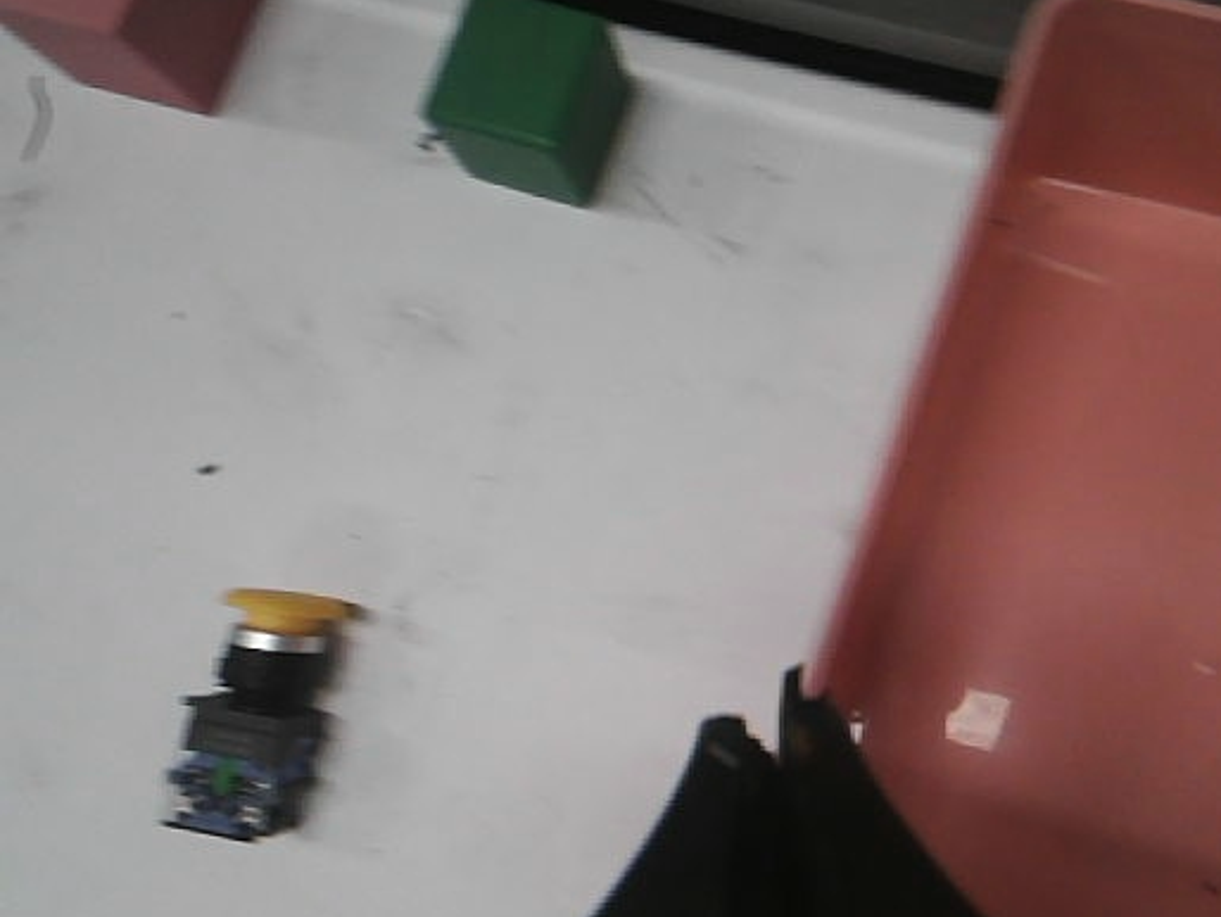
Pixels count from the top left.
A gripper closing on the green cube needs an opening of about 6.1cm.
